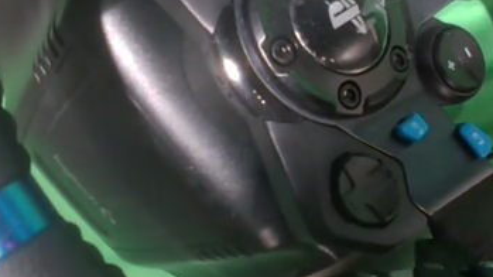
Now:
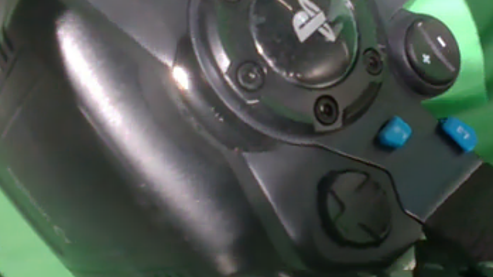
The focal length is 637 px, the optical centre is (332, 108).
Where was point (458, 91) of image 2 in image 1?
hidden
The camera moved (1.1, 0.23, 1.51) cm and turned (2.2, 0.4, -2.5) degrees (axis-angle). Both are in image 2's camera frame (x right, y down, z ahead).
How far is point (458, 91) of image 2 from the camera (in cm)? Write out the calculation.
Match in image 1: hidden, so can't triangulate
Depth by eye ~ 37.3 cm
